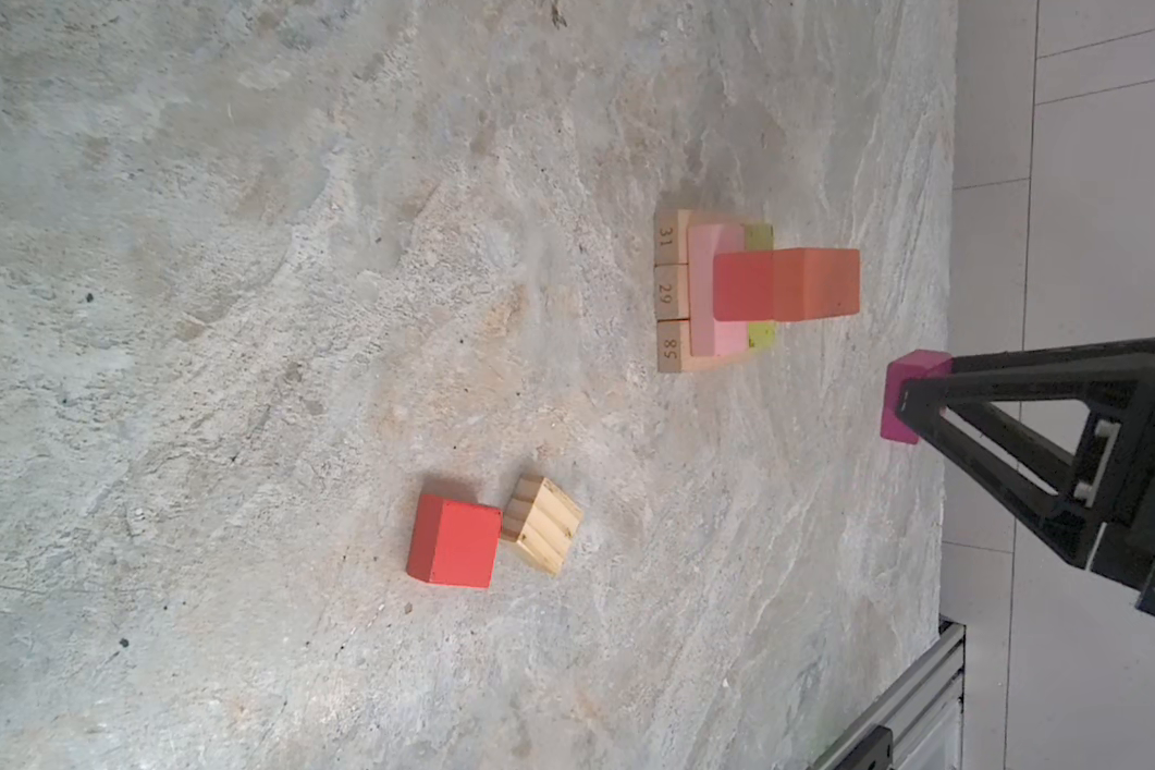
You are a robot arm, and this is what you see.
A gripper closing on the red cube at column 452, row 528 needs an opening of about 1.3 in.
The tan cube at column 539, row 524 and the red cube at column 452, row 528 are 1.8 in apart.
